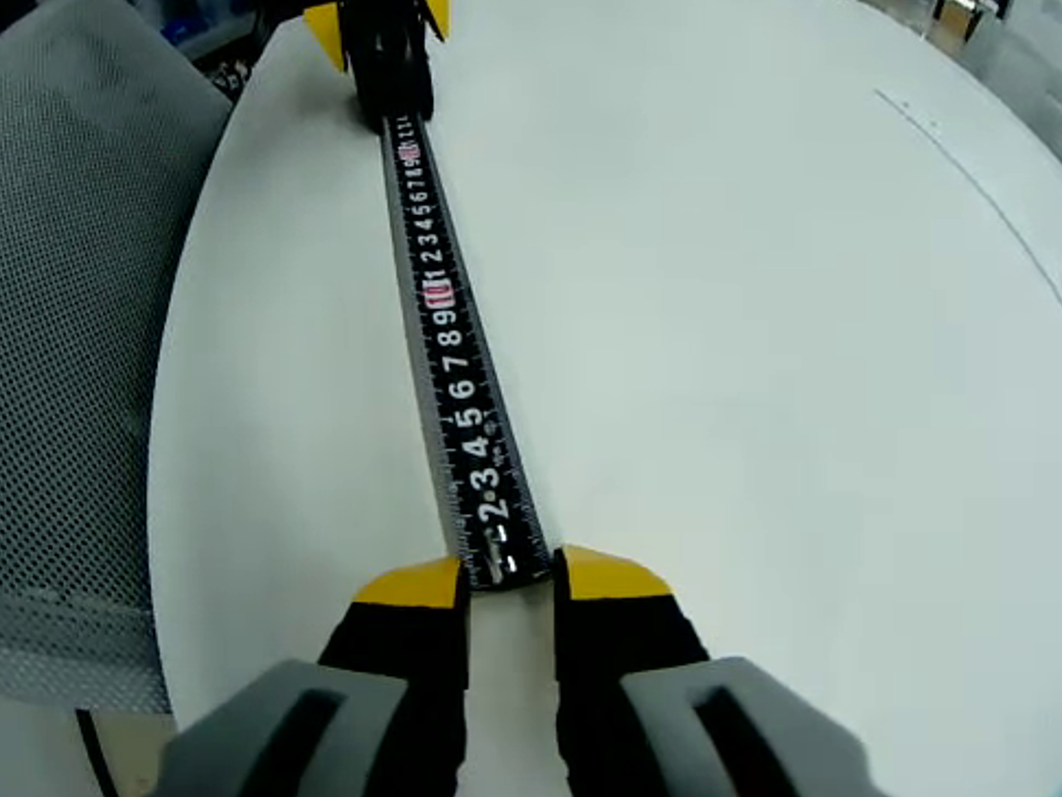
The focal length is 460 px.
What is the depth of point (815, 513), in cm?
12.6
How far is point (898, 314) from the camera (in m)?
0.17
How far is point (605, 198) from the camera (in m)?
0.21
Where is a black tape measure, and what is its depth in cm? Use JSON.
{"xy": [491, 517], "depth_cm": 12.1}
